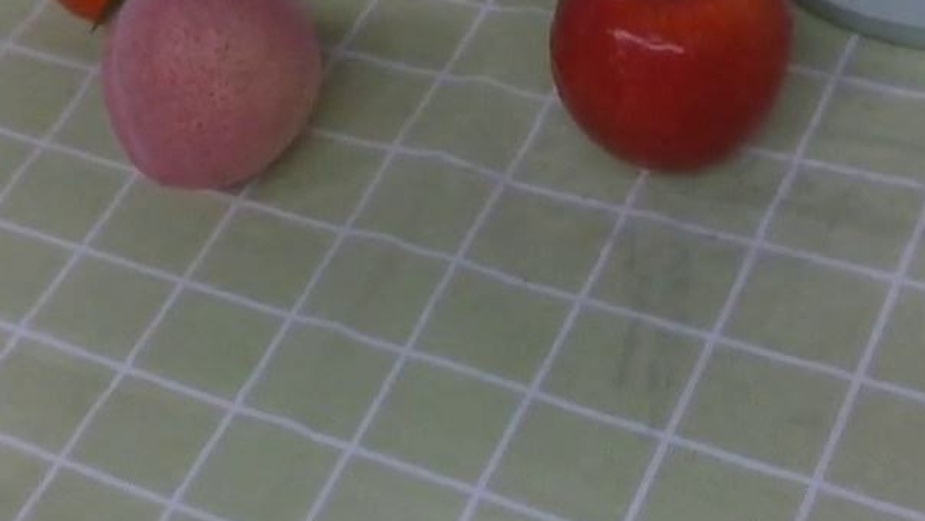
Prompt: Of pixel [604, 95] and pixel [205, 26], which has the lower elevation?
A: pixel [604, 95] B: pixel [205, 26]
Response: A: pixel [604, 95]

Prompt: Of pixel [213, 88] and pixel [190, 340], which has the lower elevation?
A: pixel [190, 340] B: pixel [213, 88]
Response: A: pixel [190, 340]

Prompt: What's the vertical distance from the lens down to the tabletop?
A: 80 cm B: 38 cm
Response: B: 38 cm

